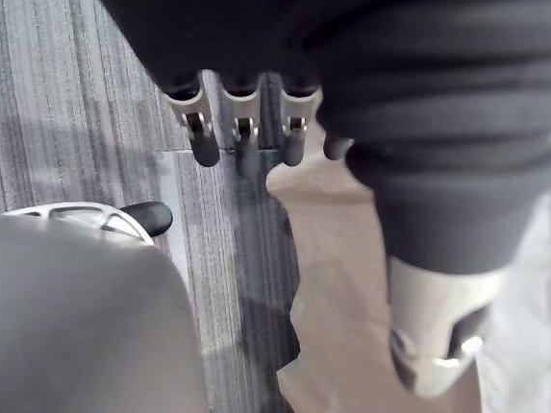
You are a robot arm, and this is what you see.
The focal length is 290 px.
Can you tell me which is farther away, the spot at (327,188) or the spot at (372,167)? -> Looks like the spot at (327,188).
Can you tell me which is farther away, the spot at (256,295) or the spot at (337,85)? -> Looks like the spot at (256,295).
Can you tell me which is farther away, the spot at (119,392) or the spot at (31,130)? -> Looks like the spot at (31,130).
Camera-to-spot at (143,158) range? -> About 21.9 inches.
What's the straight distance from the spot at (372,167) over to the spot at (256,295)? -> Around 24.7 inches.
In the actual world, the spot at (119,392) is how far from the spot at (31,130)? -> That's roughly 21.2 inches.
